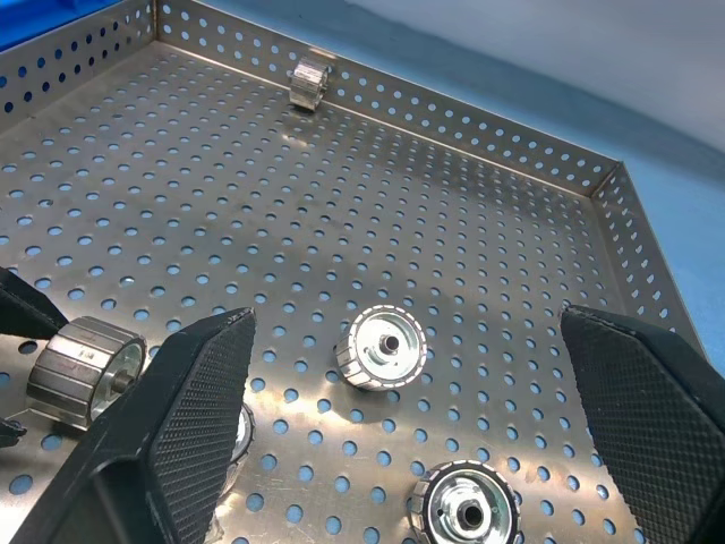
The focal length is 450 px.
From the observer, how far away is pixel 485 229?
335 mm

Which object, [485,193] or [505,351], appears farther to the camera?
[485,193]

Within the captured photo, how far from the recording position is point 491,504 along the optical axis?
0.174 meters

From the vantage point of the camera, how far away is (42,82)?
10.76 inches

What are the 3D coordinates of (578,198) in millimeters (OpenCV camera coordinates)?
(203, -67, 408)

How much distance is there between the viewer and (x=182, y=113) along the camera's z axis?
1.062ft

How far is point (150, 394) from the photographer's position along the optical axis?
0.065 meters

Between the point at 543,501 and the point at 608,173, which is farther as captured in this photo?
the point at 608,173

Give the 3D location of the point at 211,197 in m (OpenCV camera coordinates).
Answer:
(-0.089, -0.046, 0.274)

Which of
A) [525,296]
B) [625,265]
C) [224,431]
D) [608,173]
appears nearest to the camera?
[224,431]

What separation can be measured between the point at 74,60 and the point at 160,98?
0.056m

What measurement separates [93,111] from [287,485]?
272mm

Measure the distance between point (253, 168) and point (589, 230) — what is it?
0.280 m

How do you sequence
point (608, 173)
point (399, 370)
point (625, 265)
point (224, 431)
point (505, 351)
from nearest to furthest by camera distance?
point (224, 431) < point (399, 370) < point (505, 351) < point (625, 265) < point (608, 173)

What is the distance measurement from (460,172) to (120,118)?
260 millimetres

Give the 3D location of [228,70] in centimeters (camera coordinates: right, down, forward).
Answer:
(-11.0, -17.2, 38.0)

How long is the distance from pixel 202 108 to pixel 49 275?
0.590 feet

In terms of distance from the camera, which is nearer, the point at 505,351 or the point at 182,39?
the point at 505,351

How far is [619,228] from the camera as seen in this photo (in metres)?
0.362

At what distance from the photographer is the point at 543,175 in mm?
406

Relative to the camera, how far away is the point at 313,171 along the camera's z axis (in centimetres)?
32.1

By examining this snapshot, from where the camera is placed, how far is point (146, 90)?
0.328m

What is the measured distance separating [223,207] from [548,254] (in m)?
0.237
